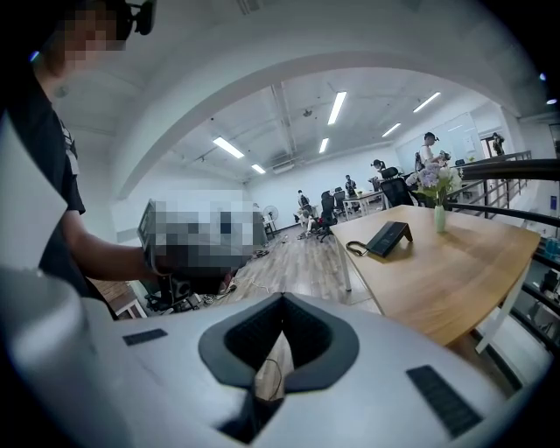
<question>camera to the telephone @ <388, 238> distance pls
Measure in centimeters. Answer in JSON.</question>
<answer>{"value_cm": 47.2}</answer>
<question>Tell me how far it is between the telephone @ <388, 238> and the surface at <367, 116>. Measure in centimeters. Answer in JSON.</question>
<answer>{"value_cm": 494.3}</answer>
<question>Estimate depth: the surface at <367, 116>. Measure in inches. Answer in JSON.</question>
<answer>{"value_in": 120.9}</answer>
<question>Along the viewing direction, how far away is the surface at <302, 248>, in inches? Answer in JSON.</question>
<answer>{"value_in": 122.5}</answer>
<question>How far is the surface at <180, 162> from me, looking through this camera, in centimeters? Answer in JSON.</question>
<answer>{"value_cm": 267.8}</answer>
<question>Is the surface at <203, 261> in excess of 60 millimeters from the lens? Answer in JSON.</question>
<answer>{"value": true}</answer>
